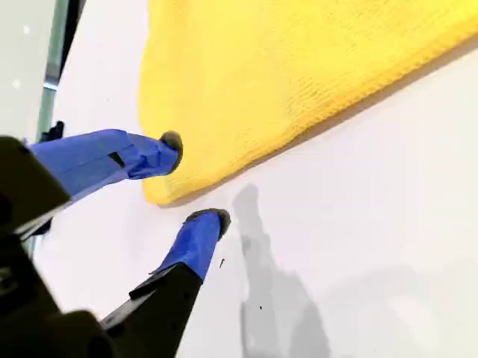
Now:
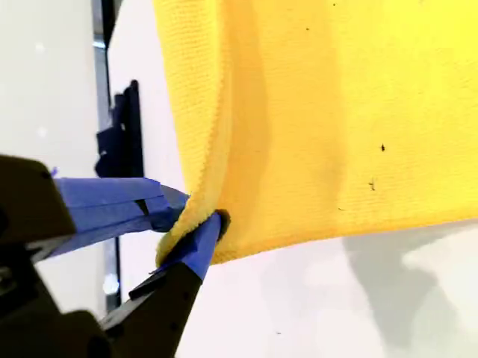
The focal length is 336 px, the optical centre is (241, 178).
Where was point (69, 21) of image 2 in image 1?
out of view
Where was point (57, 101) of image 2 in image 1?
out of view
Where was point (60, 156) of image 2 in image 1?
out of view
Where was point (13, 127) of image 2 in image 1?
out of view
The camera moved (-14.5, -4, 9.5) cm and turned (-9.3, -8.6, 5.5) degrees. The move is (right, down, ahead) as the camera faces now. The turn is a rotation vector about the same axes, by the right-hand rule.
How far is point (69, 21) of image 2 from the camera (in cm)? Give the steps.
In image 1: out of view, so can't triangulate
Depth by eye: about 74.4 cm
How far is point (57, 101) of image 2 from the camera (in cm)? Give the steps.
In image 1: out of view, so can't triangulate
Depth by eye: about 74.6 cm
